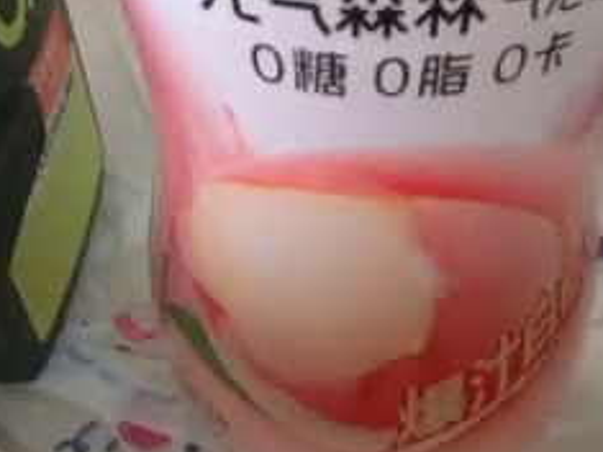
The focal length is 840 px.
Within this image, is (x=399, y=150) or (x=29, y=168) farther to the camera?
(x=29, y=168)

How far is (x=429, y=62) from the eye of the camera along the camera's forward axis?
0.238 ft

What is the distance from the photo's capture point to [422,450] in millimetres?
111

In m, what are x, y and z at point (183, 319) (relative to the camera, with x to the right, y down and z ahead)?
(-0.016, 0.012, 0.114)

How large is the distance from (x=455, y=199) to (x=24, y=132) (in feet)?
0.206

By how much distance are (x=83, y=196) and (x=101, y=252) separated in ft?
0.048

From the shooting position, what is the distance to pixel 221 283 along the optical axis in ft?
0.334

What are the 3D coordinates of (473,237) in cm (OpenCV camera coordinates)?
(1.9, 0.1, 9.2)

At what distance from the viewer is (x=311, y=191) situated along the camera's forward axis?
3.47 inches

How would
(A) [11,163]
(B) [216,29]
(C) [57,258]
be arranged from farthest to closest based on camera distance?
(C) [57,258], (A) [11,163], (B) [216,29]

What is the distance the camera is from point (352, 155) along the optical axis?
0.273ft

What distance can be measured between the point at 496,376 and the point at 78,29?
0.443ft

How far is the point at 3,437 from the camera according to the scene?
0.507ft

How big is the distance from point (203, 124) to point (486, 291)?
3.8 cm

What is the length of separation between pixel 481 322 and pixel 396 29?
0.043 metres

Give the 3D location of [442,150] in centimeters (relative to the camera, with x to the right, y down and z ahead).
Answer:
(1.4, -0.8, 8.3)

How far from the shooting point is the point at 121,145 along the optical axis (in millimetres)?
193

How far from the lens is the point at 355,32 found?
0.231ft

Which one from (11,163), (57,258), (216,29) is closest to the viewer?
(216,29)

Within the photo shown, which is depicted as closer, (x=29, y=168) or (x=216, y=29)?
(x=216, y=29)

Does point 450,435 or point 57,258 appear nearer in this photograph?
point 450,435

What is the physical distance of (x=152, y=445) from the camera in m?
0.155

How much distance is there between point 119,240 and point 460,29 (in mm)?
125
